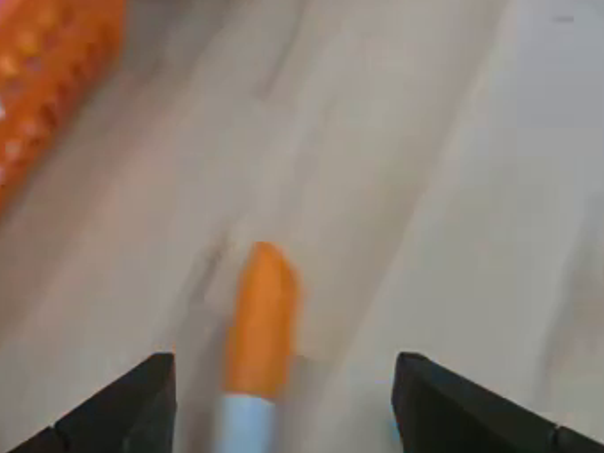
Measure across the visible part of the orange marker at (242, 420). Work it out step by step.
Actual span ≈ 1.2 cm
Edges: (221, 418), (272, 425)
Span in the image = √((272 - 221)² + (425 - 418)²) = 51 px
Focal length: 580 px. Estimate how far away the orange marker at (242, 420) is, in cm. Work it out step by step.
Distance from the camera = focal length · actual span / span in the image = 580 · 1.2 / 51 = 13.6 cm
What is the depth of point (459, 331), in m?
0.144
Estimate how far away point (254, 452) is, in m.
0.128
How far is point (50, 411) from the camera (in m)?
0.139
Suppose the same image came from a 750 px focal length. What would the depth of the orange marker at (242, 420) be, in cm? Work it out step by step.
Distance from the camera = focal length · actual span / span in the image = 750 · 1.2 / 51 = 17.6 cm
